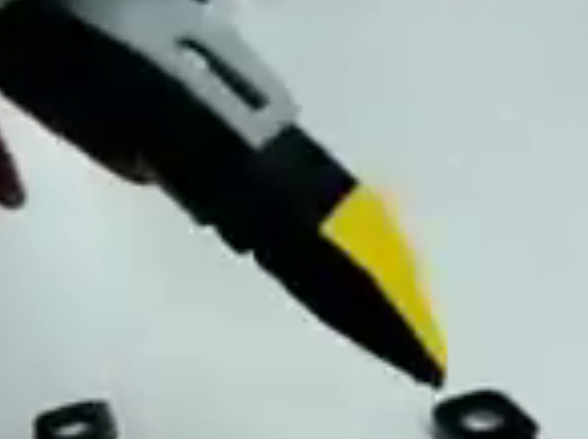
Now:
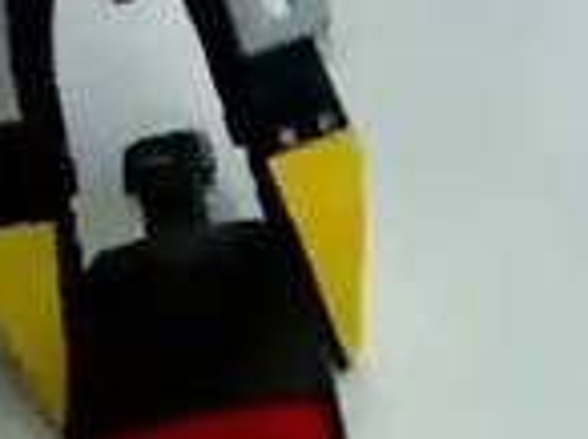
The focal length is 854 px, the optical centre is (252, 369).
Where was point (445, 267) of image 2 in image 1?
out of view
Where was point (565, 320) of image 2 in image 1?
out of view
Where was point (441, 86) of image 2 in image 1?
out of view
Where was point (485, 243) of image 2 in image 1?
out of view
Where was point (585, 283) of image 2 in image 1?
out of view
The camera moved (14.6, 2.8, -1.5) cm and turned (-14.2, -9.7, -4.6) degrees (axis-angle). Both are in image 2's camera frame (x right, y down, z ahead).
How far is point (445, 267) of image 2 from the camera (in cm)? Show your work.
Same point in image 1: out of view, so can't triangulate
Depth ~ 21.1 cm
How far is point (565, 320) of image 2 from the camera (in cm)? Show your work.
Same point in image 1: out of view, so can't triangulate
Depth ~ 19.2 cm
